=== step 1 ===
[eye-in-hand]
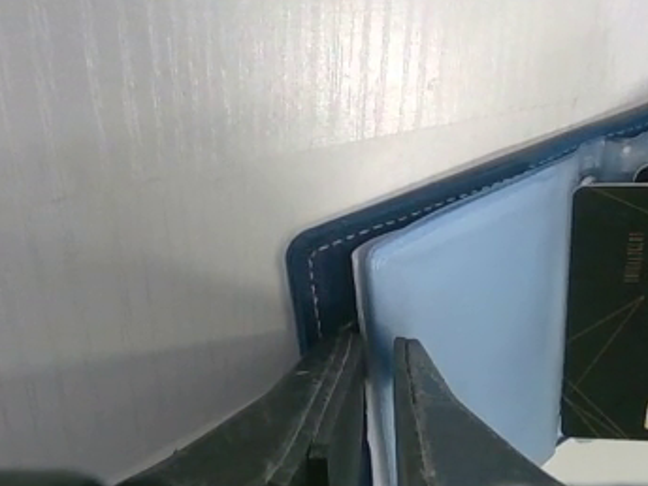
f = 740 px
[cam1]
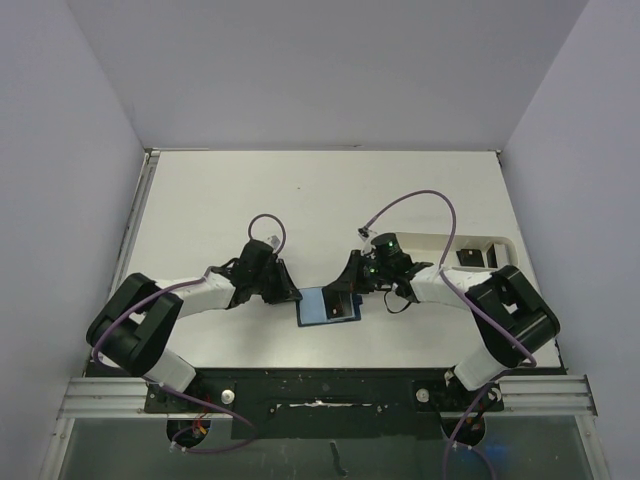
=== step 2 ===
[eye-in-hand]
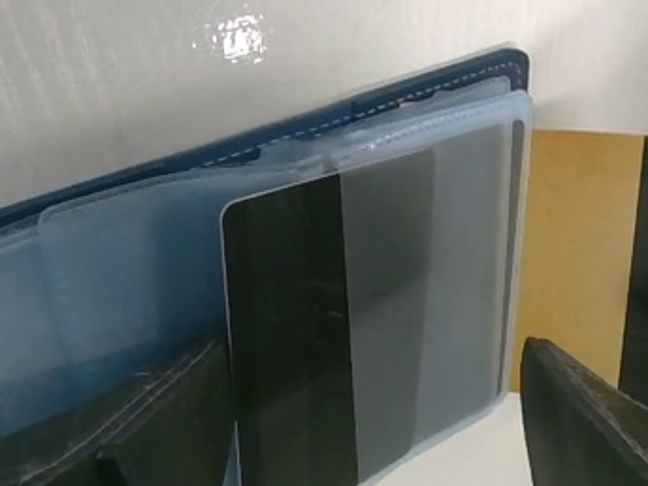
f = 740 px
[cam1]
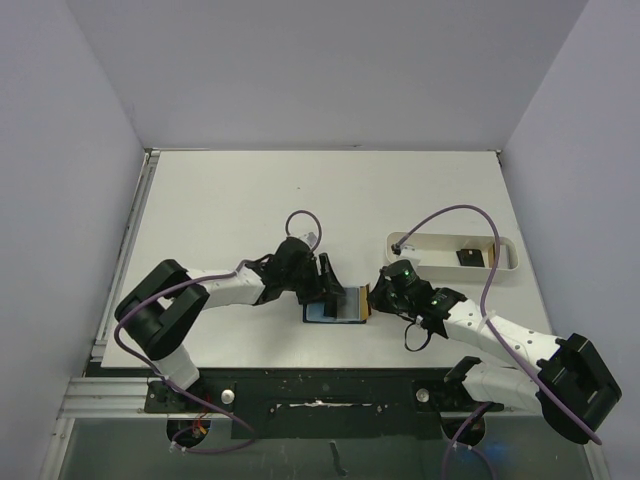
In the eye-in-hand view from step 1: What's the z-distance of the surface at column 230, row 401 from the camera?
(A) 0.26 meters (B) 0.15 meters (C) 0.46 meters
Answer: (B)
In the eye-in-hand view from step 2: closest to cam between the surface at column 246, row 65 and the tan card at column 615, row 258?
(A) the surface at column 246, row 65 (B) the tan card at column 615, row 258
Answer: (A)
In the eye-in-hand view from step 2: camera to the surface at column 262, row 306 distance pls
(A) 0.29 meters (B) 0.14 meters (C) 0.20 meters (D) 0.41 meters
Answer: (B)
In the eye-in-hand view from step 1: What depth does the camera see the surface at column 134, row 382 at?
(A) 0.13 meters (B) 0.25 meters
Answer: (A)
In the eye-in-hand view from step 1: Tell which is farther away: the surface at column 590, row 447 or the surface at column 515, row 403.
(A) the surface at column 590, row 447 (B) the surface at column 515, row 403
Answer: (A)
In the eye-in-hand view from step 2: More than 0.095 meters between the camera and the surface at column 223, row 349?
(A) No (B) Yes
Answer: (B)
